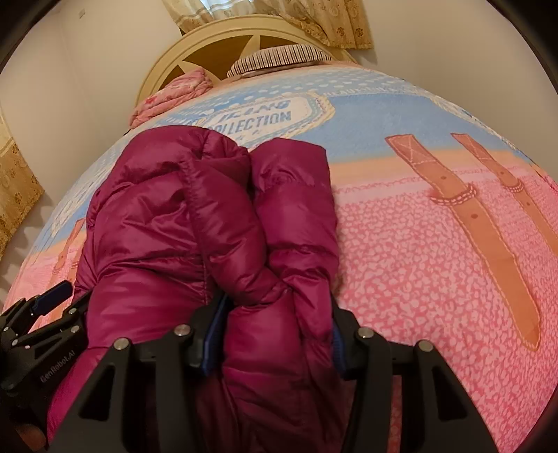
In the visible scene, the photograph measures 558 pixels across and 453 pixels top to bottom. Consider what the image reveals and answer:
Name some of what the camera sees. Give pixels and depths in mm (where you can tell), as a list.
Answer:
- cream headboard (209, 45)
- folded pink cloth (171, 93): 992 mm
- striped pillow (282, 58): 942 mm
- bed (418, 264): 111 mm

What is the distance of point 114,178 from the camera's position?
0.440ft

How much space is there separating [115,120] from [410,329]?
8.039 feet

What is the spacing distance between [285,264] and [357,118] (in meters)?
0.30

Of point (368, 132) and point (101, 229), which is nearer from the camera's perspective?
point (101, 229)

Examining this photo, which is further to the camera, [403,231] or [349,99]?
[349,99]

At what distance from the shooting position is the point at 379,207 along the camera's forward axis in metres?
0.15

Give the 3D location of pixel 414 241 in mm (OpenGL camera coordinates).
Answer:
(97, -3, -123)

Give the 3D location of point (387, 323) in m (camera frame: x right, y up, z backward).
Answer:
(0.061, -0.046, -0.095)

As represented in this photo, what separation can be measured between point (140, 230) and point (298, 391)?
121 millimetres

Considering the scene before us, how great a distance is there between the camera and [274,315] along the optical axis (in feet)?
0.28

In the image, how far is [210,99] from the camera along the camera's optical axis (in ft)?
2.40

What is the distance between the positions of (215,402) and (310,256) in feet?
0.27

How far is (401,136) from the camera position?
0.22 m

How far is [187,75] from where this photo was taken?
1.14m

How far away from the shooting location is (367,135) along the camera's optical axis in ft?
0.78

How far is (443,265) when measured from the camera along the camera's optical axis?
105 millimetres

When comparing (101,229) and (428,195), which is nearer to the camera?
(101,229)
